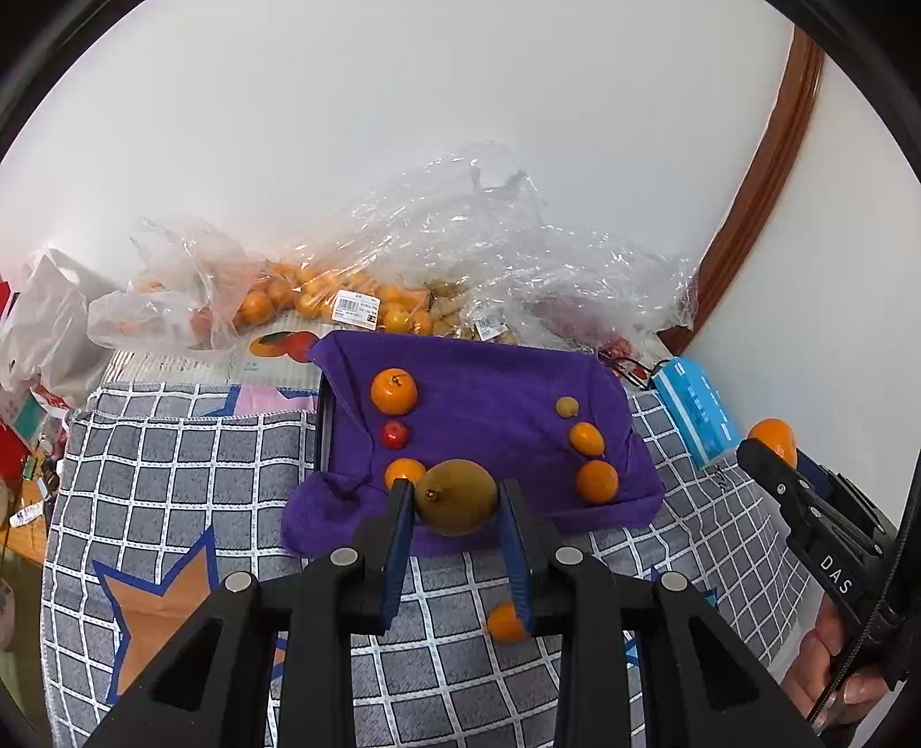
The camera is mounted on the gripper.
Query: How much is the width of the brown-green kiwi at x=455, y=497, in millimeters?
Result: 26 millimeters
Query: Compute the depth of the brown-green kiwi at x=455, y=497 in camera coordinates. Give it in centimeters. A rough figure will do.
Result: 11 centimeters
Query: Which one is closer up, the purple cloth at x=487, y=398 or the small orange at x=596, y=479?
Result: The small orange
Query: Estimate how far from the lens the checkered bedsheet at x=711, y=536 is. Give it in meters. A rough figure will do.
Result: 0.32 meters
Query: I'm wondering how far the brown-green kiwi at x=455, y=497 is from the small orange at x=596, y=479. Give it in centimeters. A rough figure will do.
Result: 24 centimeters
